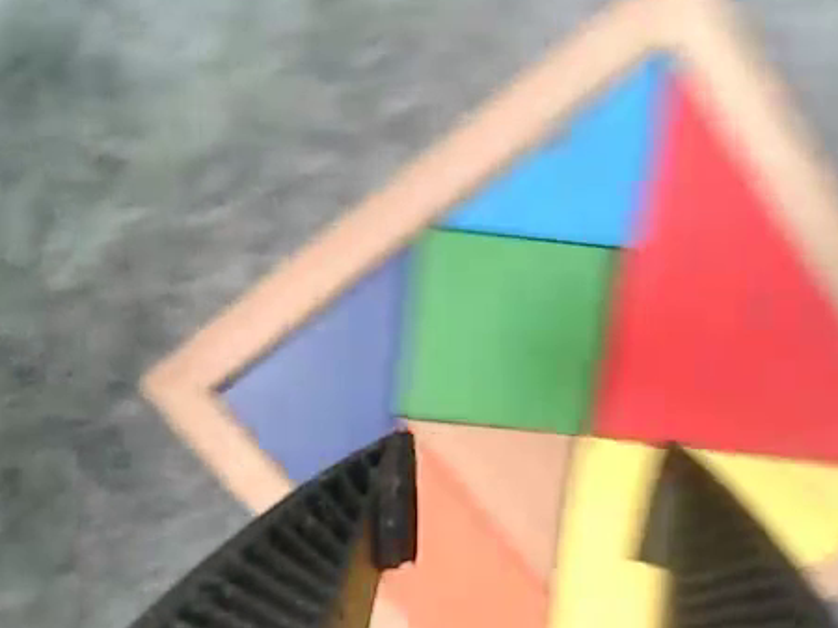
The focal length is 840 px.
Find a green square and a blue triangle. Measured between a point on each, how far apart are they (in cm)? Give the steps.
Green square: at (507, 312), depth ≈ 15.8 cm
Blue triangle: at (572, 191), depth ≈ 15.5 cm
Difference across the image ≈ 2.5 cm
Depth difference = 15.8 − 15.5 = 0.3 cm
Distance = √(difference across the image² + depth difference²) = √(2.5² + 0.3²) = 2.5 cm
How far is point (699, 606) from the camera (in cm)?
9.3
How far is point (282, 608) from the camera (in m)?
0.091
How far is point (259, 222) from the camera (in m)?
0.162
